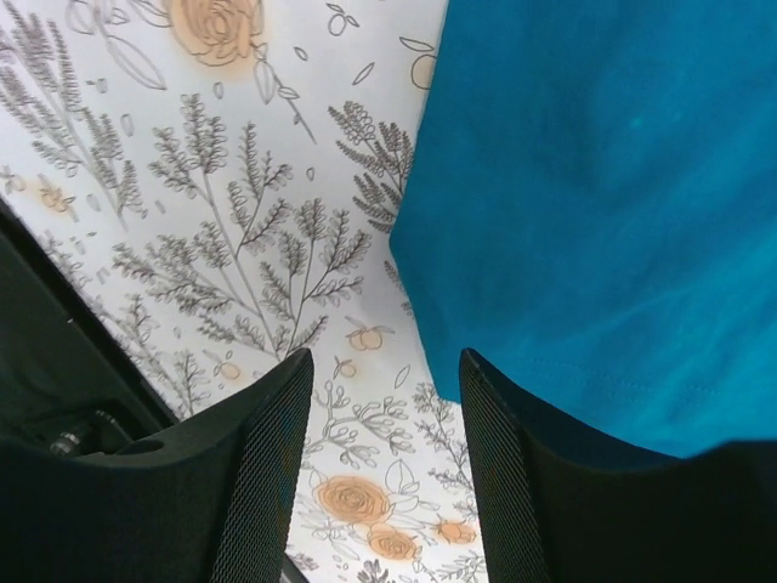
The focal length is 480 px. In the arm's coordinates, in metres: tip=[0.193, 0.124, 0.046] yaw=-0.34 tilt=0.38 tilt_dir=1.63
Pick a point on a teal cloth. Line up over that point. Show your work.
Teal cloth: at (584, 237)
Spot straight below the gripper: (399, 302)
Error right in the image ≈ 0.060 m
Error up in the image ≈ 0.032 m
Image right, in the arm's axes = (cos(yaw), sin(yaw)) = (cos(-0.34), sin(-0.34)) = (0.943, -0.333)
Image up, in the arm's axes = (-sin(yaw), cos(yaw)) = (0.333, 0.943)
Move = error right × image right + error up × image up = 0.060 × (0.943, -0.333) + 0.032 × (0.333, 0.943) = (0.067, 0.010) m
Goal = tip + move = (0.193, 0.124) + (0.067, 0.010) = (0.260, 0.134) m
Distance to move = √(0.067² + 0.010²) = 0.068 m
Lined up before the move (within 0.02 m)? 0.068 ≥ 0.02, so no
